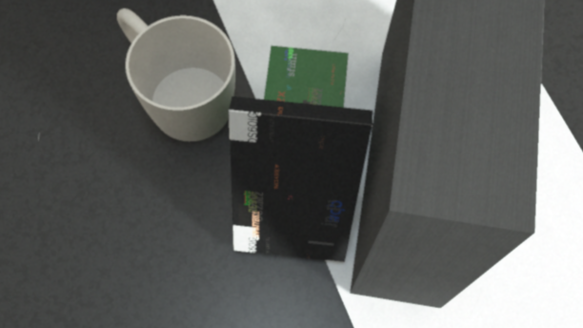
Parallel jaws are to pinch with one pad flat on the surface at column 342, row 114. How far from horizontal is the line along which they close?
70 deg

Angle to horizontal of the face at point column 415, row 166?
0 deg

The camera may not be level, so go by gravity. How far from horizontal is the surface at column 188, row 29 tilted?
87 deg

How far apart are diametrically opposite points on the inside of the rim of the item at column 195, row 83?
7.3 centimeters

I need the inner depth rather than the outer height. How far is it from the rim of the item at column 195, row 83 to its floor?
5.8 centimeters

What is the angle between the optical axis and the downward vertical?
24 deg

